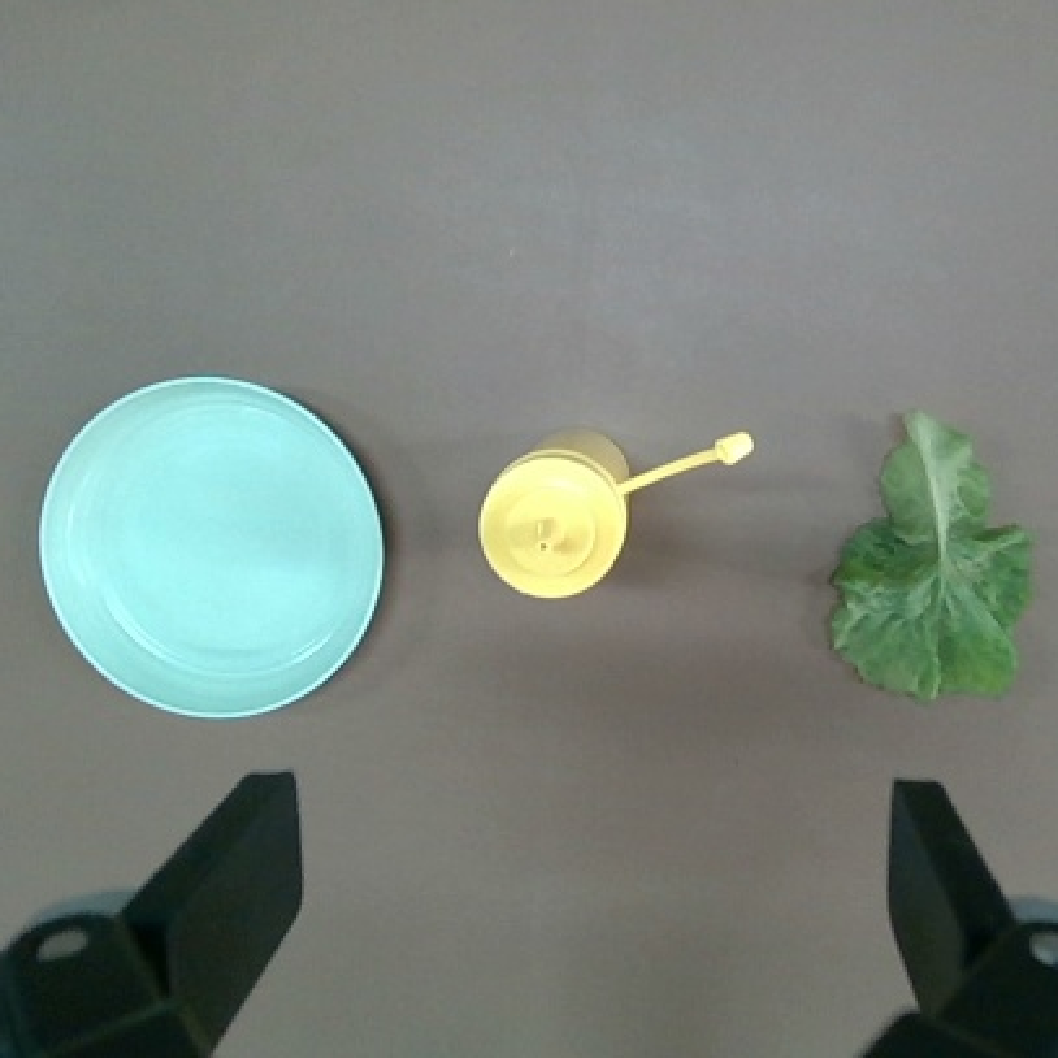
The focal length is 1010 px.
Any idea how wide the mint-green plate at x=211, y=526 is? Roughly is fine.
Answer: 20 cm.
Need depth of the mint-green plate at x=211, y=526 from the camera. Roughly is fine.
Answer: 59 cm.
